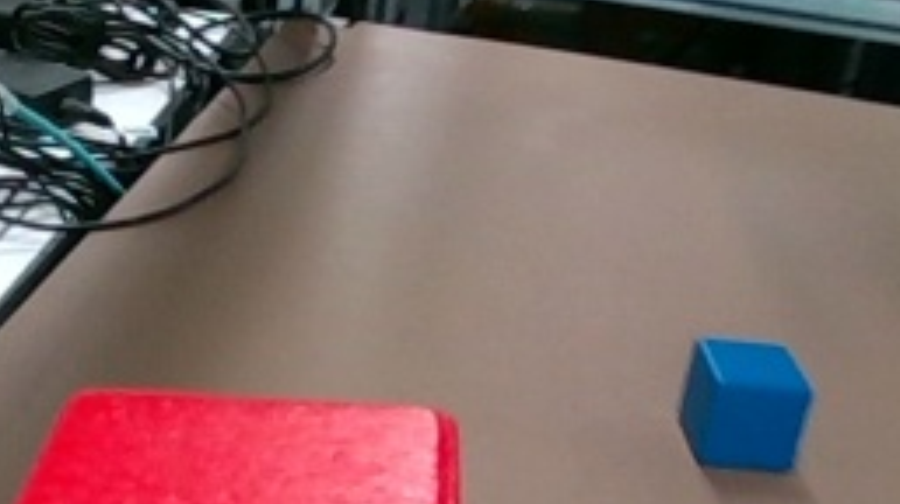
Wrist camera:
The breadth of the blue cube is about 5.9 cm.
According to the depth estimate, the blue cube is 67.4 cm from the camera.
